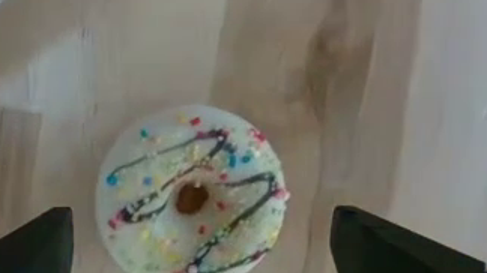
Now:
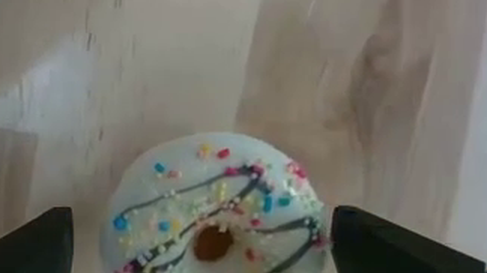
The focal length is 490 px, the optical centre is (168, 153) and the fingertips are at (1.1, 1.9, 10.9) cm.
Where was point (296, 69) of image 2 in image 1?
[259, 52]
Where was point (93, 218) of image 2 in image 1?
[90, 179]
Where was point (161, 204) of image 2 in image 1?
[145, 163]
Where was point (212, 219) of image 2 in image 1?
[188, 176]
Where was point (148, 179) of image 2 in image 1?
[134, 143]
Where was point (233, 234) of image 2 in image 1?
[207, 189]
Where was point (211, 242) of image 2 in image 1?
[189, 198]
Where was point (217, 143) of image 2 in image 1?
[190, 113]
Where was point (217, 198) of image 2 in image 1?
[191, 158]
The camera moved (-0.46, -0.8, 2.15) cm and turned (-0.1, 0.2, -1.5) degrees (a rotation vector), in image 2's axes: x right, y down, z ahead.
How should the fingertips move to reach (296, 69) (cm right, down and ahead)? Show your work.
In image 1: (259, 52)
Lens distortion: small
Without the rotation = (259, 52) rotated by (0.1, -0.2, 1.5) degrees = (260, 54)
Disparity in x = 260 − 296 = -36 px
Pixels from centre = 260 − 168 = 92 px
Depth = (focal length × move right − pixels from centre × move ahead) ÷ disparity = (490 × (-0.46) − 92 × 2.15) ÷ (-36) = (-225.4 − 197.8) ÷ (-36) = -423.2 ÷ (-36) = 11.8 cm
Right of the camera = (x − centre x) × depth ÷ focal length = (296 − 168) × 11.8 ÷ 490 = 3.1 cm
Down from the camera = (y − centre y) × depth ÷ focal length = (69 − 153) × 11.8 ÷ 490 = -2.0 cm
Offset = (right, down, depth) − fingertips = (3.1, -2.0, 11.8) − (1.1, 1.9, 10.9) = (2.0, -3.9, 0.9) cm
If I closed now, would that point be between the fingertips? no
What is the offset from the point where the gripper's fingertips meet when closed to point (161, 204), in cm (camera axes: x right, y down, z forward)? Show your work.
In image 1: (145, 163)
Lens distortion: small
Without the rotation = (145, 163) rotated by (0.1, -0.2, 1.5) degrees = (143, 162)
Disparity in y = 162 − 204 = -42 px
Pixels from centre = 162 − 153 = 9 px
Depth = (focal length × move down − pixels from centre × move ahead) ÷ disparity = (490 × (-0.8) − 9 × 2.15) ÷ (-42) = (-392 − 19.35) ÷ (-42) = -411.35 ÷ (-42) = 9.8 cm
Right of the camera = (x − centre x) × depth ÷ focal length = (161 − 168) × 9.8 ÷ 490 = -0.1 cm
Down from the camera = (y − centre y) × depth ÷ focal length = (204 − 153) × 9.8 ÷ 490 = 1.0 cm
Offset = (right, down, depth) − fingertips = (-0.1, 1.0, 9.8) − (1.1, 1.9, 10.9) = (-1.2, -0.9, -1.1) cm
If I closed now, would that point be between the fingertips? maybe
